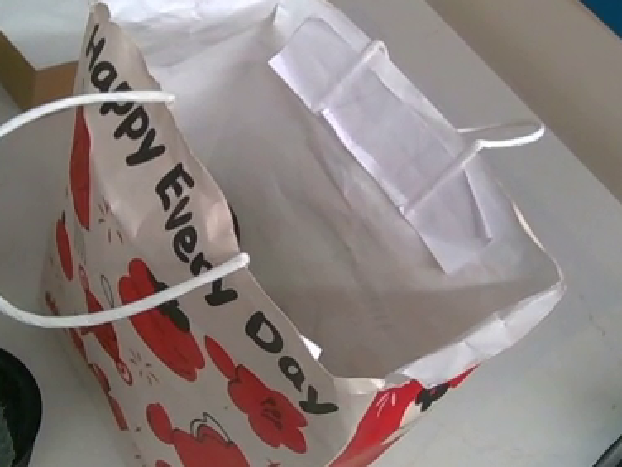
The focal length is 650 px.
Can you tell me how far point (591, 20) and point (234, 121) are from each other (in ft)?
1.944

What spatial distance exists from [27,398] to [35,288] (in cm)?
11.0

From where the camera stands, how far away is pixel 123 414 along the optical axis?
0.368 meters

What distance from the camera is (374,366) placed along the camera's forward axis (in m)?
0.383

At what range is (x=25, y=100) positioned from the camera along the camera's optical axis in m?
0.530

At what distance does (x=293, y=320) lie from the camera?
0.432 m

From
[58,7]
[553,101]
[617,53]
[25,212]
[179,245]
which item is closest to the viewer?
[179,245]

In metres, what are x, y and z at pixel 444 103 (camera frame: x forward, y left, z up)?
(0.775, -0.161, 0.157)

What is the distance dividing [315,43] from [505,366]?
0.362 metres

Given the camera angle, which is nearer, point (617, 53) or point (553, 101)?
point (617, 53)

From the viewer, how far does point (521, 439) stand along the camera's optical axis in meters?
0.538

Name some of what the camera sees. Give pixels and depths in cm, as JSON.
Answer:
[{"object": "bag", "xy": [217, 356], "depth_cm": 25.5}]

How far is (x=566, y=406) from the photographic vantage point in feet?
1.886

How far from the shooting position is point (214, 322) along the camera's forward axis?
0.242 m

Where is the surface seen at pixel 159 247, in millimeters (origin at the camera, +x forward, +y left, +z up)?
(247, 57, -5)

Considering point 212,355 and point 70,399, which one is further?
point 70,399

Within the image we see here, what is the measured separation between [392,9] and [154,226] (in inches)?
27.59

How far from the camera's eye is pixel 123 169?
0.861 feet
